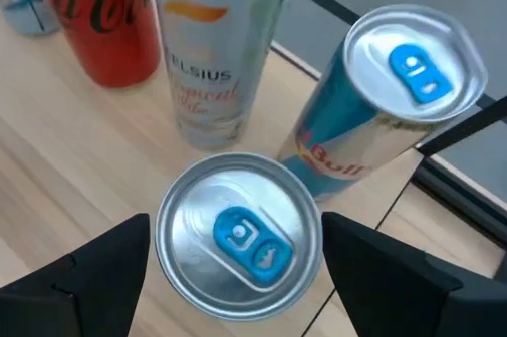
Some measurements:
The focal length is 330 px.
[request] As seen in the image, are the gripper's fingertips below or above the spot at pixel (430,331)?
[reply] above
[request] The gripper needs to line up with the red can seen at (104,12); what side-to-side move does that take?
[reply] 7.2 cm to the left
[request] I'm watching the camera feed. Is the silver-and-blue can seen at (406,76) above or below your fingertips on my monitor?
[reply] above
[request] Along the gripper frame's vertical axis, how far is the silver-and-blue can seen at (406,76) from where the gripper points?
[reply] 4.5 cm up
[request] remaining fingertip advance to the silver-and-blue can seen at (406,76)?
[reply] 3.2 cm
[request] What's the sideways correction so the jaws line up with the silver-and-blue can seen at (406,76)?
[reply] 6.5 cm to the right
